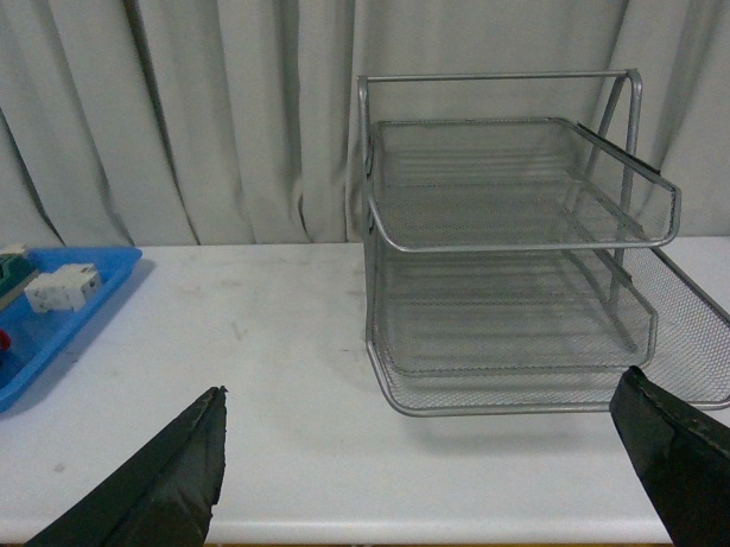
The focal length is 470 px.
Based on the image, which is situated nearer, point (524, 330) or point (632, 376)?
point (632, 376)

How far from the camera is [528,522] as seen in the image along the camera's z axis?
34.3 centimetres

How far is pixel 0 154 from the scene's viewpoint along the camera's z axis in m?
0.663

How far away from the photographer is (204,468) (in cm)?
8.6

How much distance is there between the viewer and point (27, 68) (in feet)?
1.966

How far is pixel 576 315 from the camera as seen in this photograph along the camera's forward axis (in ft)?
1.850

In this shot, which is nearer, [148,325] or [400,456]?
[400,456]

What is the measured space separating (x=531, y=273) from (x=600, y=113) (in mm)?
228

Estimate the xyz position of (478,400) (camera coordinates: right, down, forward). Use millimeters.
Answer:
(75, 84, 310)

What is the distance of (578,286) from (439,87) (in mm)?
324

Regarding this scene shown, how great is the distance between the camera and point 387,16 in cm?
58.2

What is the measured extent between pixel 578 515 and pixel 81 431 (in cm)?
43.4

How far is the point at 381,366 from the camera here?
0.323m

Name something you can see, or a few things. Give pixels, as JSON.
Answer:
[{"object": "rack", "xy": [516, 242]}]

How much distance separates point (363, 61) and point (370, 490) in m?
0.489

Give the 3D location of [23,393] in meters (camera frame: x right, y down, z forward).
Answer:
(-0.351, 0.123, 0.476)

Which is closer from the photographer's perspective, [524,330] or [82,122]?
[524,330]

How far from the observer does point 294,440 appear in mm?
417
